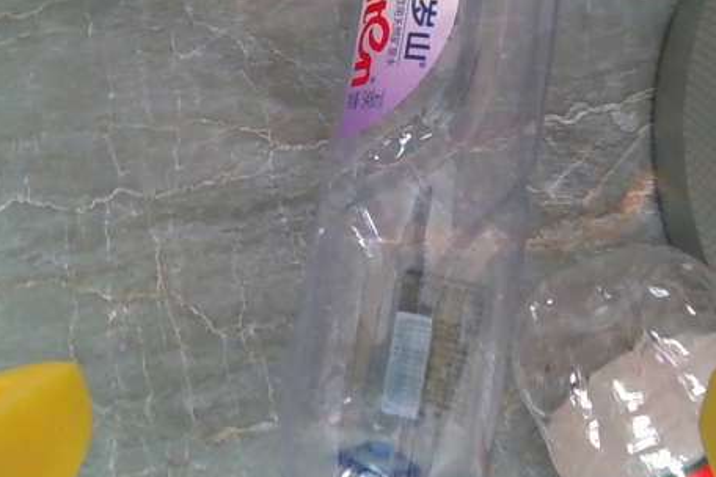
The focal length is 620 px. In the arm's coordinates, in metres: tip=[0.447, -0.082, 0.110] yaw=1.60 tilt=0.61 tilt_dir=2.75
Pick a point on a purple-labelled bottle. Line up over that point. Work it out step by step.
Purple-labelled bottle: pixel (391, 394)
Going straight down, the gripper lands at: (329, 327)
Gap right in the picture ≈ 0.015 m
Gap up in the picture ≈ -0.016 m
Picture right, in the arm's axes = (cos(yaw), sin(yaw)) = (cos(1.60), sin(1.60)) = (-0.029, 1.000)
Picture up, in the arm's axes = (-sin(yaw), cos(yaw)) = (-1.000, -0.029)
Move = gap right * picture right + gap up * picture up = 0.015 * (-0.029, 1.000) + (-0.016) * (-1.000, -0.029) = (0.016, 0.015) m
New position = tip + move = (0.447, -0.082) + (0.016, 0.015) = (0.463, -0.067) m
Length of the move = sqrt(0.016^2 + 0.015^2) = 0.022 m
Lined up already (within 0.02 m)? 0.022 >= 0.02, so no
